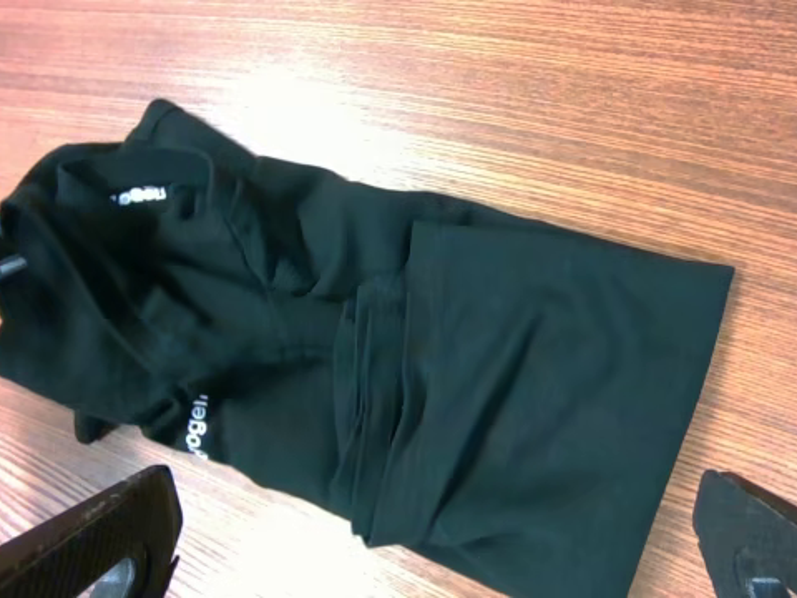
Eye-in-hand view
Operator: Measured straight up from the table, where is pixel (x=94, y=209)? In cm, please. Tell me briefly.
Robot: Pixel (x=94, y=209) is 4.1 cm above the table.
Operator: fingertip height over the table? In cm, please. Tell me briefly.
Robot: The fingertips are 18.6 cm off the table.
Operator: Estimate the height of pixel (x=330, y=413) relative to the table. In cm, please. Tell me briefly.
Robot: Measured up from the table, pixel (x=330, y=413) is at 0.0 cm.
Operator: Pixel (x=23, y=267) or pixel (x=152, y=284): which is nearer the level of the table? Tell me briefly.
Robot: The one that's lower is pixel (x=152, y=284).
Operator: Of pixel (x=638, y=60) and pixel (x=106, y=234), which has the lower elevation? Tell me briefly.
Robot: The one that's lower is pixel (x=638, y=60).
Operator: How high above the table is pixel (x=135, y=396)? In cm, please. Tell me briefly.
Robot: Measured up from the table, pixel (x=135, y=396) is at 2.2 cm.
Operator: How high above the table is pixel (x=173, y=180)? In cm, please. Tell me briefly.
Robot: Relative to the table, the height of pixel (x=173, y=180) is 2.4 cm.
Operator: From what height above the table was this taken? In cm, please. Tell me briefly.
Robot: The camera is 28.1 cm above the table.
